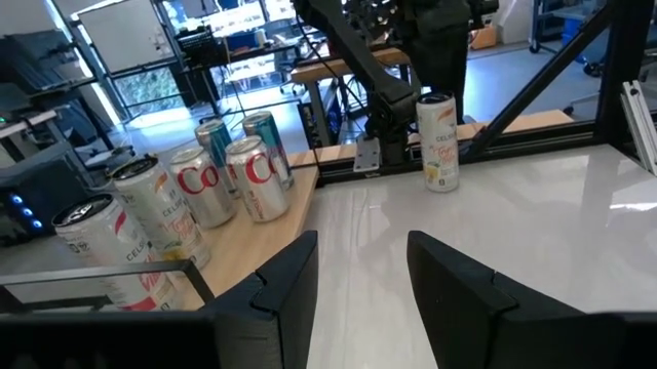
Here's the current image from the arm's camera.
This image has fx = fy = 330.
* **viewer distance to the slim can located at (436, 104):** 18.7in
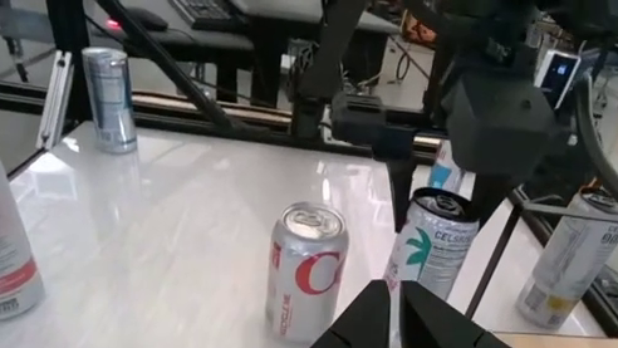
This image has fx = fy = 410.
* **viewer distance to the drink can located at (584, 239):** 15.6in
